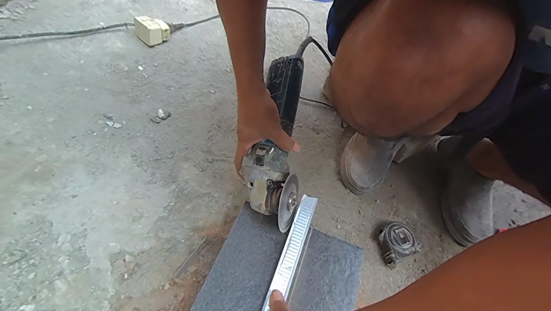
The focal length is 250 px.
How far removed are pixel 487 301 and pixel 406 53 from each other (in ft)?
0.54

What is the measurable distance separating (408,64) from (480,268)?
14.9 cm

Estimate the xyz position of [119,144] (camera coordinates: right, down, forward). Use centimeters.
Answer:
(-34.8, -2.5, 55.2)

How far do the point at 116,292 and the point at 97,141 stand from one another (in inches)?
12.59

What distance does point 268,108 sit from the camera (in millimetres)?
369

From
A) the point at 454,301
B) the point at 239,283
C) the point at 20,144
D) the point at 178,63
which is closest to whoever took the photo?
the point at 454,301

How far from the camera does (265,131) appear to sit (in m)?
0.38

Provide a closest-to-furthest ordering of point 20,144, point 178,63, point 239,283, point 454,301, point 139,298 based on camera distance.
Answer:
1. point 454,301
2. point 239,283
3. point 139,298
4. point 20,144
5. point 178,63

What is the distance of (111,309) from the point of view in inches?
15.35

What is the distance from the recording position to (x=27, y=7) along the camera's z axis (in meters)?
0.71

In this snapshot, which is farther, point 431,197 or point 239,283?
point 431,197

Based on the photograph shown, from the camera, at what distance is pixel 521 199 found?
24.28 inches

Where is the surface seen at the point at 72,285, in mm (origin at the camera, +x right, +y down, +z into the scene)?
(-321, 204, 393)

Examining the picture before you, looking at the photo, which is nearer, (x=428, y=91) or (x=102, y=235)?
(x=428, y=91)

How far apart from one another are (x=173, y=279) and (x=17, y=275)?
0.771 feet

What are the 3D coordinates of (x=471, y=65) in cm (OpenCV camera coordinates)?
(13.2, -6.1, 16.7)

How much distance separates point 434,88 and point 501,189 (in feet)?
2.18

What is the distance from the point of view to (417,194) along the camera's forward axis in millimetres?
602

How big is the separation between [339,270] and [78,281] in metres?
0.42

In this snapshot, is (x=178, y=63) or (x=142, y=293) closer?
(x=142, y=293)

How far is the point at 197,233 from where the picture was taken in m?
0.48

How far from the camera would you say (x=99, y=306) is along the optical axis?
384mm

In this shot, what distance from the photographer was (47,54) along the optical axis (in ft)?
2.11
